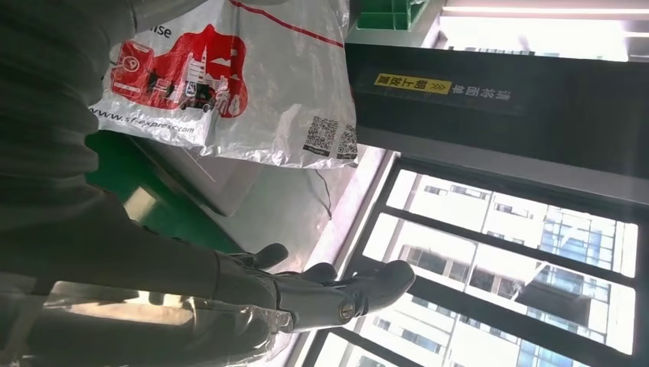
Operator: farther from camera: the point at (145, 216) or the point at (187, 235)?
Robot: the point at (187, 235)
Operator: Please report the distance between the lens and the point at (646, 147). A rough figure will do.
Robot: 0.28 metres
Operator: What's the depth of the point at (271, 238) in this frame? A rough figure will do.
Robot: 0.57 metres
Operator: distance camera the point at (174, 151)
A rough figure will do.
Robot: 0.32 metres
